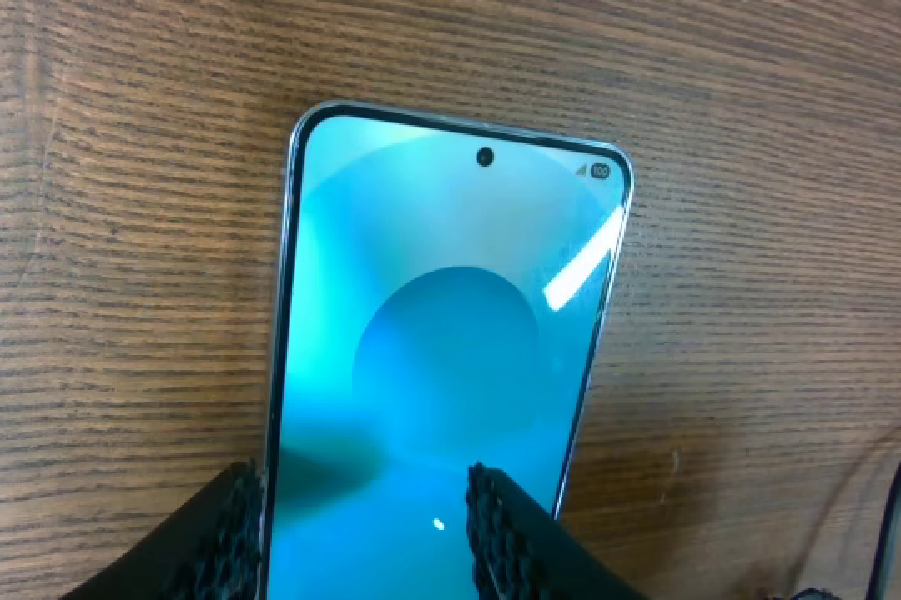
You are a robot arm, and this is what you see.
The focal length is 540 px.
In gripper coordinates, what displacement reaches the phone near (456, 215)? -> Shift 1.6 cm right, 4.3 cm up and 2.5 cm forward.
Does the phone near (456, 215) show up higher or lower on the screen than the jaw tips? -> In the camera image, the phone near (456, 215) appears higher than the jaw tips.
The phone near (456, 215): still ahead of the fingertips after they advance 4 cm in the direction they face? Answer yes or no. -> no
